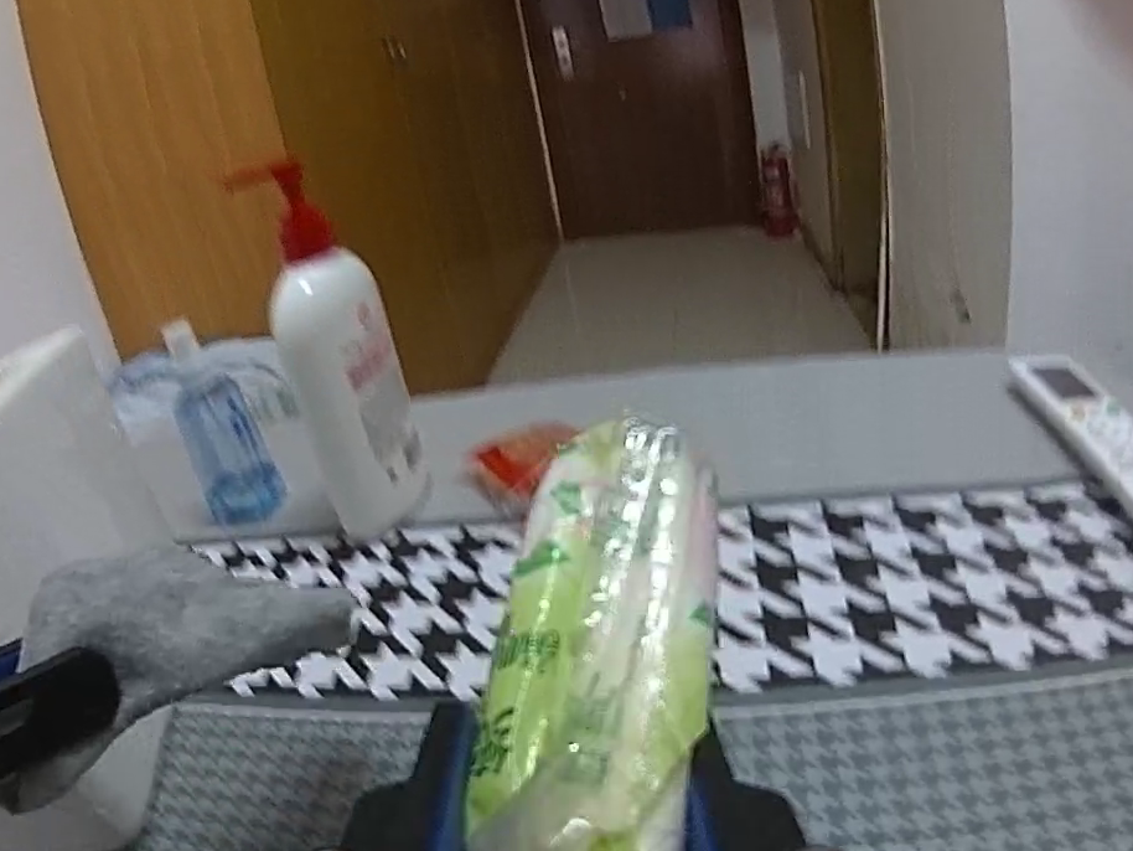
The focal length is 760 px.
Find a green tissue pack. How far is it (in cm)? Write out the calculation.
Pixel: (601, 666)
Opposite edges: (482, 699), (710, 707)
Apparent span = √((710 - 482)² + (707 - 699)²) = 228 px
Actual span ≈ 3.3 cm
Depth = focal length × actual span / apparent span = 760 × 3.3 / 228 = 11.0 cm
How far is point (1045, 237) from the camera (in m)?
1.031
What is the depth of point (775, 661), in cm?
28.0
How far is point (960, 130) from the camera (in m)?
1.174
